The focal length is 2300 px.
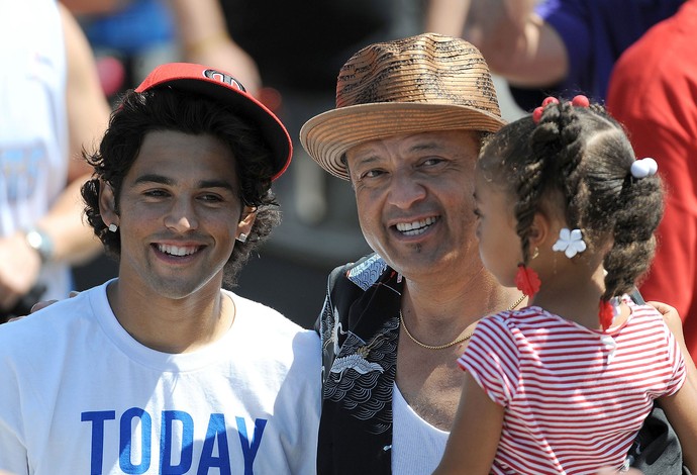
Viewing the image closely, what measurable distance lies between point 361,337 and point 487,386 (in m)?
1.36

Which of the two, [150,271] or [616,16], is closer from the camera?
[150,271]

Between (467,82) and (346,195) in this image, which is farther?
(346,195)

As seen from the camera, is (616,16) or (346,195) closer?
(616,16)

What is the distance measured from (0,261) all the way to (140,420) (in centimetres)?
178

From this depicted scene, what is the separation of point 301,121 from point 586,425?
10.2 m

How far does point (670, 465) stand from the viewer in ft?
15.2

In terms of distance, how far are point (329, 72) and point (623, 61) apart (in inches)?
324

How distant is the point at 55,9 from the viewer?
7555 millimetres

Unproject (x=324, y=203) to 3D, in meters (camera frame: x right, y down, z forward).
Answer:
(-0.15, -0.22, 14.87)

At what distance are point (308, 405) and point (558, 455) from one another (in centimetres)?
130

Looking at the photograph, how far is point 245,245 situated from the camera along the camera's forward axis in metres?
6.25

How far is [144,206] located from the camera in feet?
17.8

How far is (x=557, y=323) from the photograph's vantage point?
4289 millimetres

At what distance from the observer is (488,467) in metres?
4.41

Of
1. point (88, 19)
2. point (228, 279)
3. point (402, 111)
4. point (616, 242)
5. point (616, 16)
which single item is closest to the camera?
point (616, 242)

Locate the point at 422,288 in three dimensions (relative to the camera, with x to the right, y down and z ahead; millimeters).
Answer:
(179, 123, 5547)

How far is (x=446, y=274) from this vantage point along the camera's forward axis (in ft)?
17.8

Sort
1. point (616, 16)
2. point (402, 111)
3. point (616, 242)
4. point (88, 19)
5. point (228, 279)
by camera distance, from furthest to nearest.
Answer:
point (88, 19) > point (616, 16) > point (228, 279) > point (402, 111) > point (616, 242)

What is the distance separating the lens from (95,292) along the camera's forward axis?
5.52 meters

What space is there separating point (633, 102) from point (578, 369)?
1906mm

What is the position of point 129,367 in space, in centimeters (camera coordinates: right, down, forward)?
(-50, 30, 530)

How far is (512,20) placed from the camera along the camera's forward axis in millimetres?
8055
